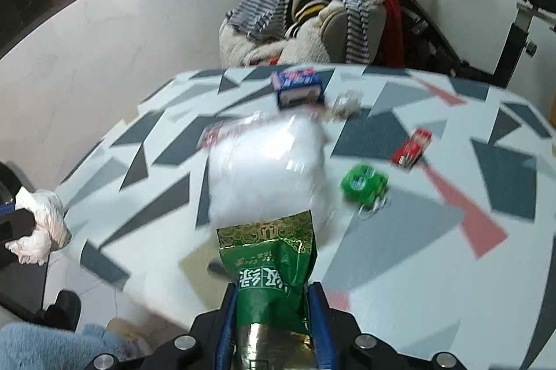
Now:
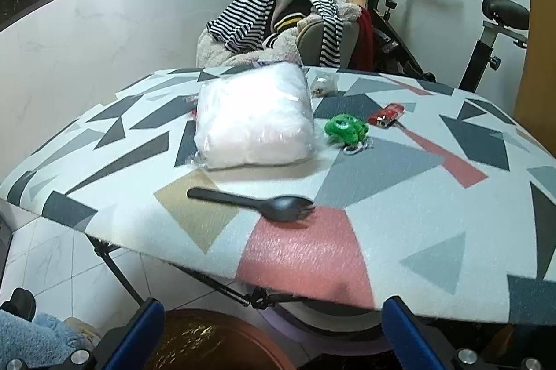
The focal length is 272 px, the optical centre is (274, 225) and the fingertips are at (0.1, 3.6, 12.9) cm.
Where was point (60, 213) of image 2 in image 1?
[96, 268]
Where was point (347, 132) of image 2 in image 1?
[363, 193]
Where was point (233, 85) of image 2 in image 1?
[243, 151]
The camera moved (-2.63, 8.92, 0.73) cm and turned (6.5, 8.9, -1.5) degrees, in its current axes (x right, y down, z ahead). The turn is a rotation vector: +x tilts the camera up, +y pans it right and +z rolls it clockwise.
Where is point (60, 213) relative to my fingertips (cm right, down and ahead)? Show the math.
In image 1: (96, 268)
Lens distortion: too large to triangulate
Estimated depth: about 22.7 cm
Right of the camera: about -23.2 cm
Down from the camera: about -1.3 cm
From the fingertips = (right, down, depth) - fingertips = (-23.2, -1.3, 22.7) - (0.1, 3.6, 12.9) = (-23.3, -4.9, 9.8) cm
Between the fingers? no
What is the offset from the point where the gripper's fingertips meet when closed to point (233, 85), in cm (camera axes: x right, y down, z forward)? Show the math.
In image 1: (243, 151)
Lens distortion: too large to triangulate
Estimated depth: about 22.3 cm
Right of the camera: about -3.8 cm
Down from the camera: about -12.8 cm
From the fingertips = (right, down, depth) - fingertips = (-3.8, -12.8, 22.3) - (0.1, 3.6, 12.9) = (-3.9, -16.4, 9.4) cm
Between the fingers? no
